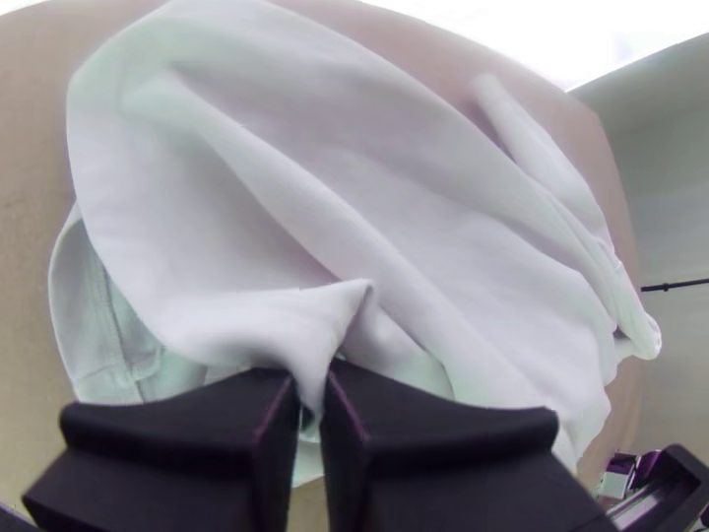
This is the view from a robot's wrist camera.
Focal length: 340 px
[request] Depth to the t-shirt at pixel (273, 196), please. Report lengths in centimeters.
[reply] Roughly 14.6 cm from the viewpoint.
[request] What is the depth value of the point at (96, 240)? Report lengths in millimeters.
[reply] It's about 105 mm away.
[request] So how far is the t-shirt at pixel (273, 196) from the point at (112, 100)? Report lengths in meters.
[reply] I'd say 0.092 m.
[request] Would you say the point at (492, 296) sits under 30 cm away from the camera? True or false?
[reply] true
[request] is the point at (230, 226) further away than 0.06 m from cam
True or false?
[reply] true
